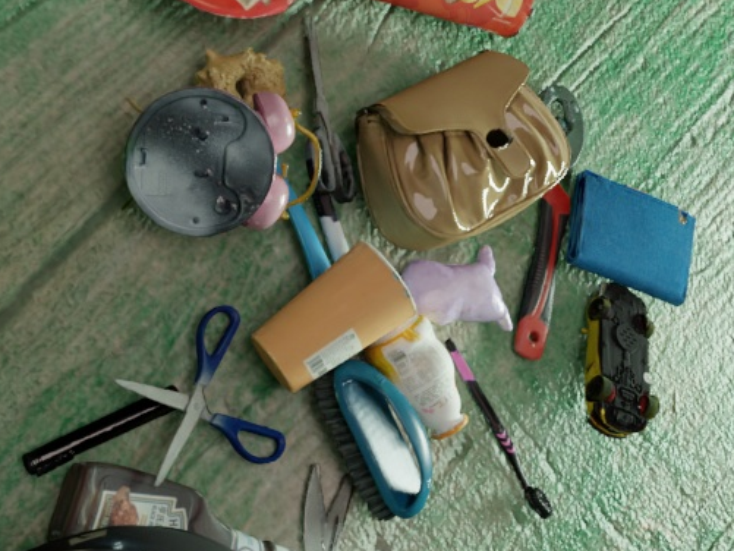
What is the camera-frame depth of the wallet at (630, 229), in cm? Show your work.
Edge pixels: (569, 213), (691, 260)
Real size across the line of sight ~ 12.8 cm
Size in the image = sqrt((691 - 569)**2 + (260 - 213)**2) = 131 px
Focal length ~ 1340 px
Distance from the camera = focal length * real size / size in the image = 1340 * 12.8 / 131 = 130.9 cm
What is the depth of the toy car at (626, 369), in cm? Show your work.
Edge pixels: (611, 282), (624, 436)
Real size across the line of sight ~ 14.7 cm
Size in the image = sqrt((624 - 611)**2 + (436 - 282)**2) = 155 px
Distance from the camera = focal length * real size / size in the image = 1340 * 14.7 / 155 = 127.1 cm
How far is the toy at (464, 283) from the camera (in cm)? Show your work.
Edge pixels: (402, 269), (512, 328)
Real size across the line of sight ~ 11.1 cm
Size in the image = sqrt((512 - 402)**2 + (328 - 269)**2) = 125 px
Distance from the camera = focal length * real size / size in the image = 1340 * 11.1 / 125 = 119.0 cm
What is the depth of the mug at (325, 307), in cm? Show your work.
Edge pixels: (275, 377), (398, 273)
Real size across the line of sight ~ 13.2 cm
Size in the image = sqrt((398 - 275)**2 + (377 - 273)**2) = 161 px
Distance from the camera = focal length * real size / size in the image = 1340 * 13.2 / 161 = 109.9 cm
